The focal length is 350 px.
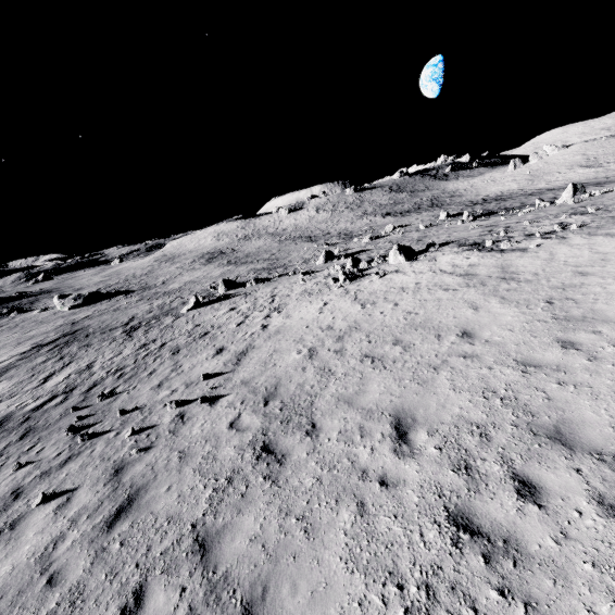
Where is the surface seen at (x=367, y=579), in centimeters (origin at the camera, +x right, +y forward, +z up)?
(76, 436, -345)

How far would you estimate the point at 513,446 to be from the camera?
5.55m

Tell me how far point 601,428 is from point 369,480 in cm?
367

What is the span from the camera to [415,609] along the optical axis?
391cm

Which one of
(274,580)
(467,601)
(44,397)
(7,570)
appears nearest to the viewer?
(467,601)

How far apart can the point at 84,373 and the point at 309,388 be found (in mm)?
15622

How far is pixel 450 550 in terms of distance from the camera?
4375 millimetres

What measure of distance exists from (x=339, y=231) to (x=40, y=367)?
5107 centimetres

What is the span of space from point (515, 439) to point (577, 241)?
11.1 m

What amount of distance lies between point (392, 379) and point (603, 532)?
15.8 ft

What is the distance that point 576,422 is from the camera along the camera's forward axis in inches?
220

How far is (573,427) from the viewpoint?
18.1ft

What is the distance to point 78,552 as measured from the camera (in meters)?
6.22

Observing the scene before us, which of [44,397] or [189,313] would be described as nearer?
[44,397]

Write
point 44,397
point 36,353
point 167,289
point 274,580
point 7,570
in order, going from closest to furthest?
point 274,580
point 7,570
point 44,397
point 36,353
point 167,289

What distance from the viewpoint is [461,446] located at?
5892mm

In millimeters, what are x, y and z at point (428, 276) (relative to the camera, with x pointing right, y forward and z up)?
(5530, 15904, 1406)

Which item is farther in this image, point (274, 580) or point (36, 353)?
point (36, 353)

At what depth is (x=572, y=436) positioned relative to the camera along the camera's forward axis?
5.38 metres

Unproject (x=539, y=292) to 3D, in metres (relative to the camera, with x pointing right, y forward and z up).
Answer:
(6.80, 10.21, 0.42)

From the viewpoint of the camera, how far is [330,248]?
47.3m

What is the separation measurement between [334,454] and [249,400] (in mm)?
3845

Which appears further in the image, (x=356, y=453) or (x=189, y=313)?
(x=189, y=313)
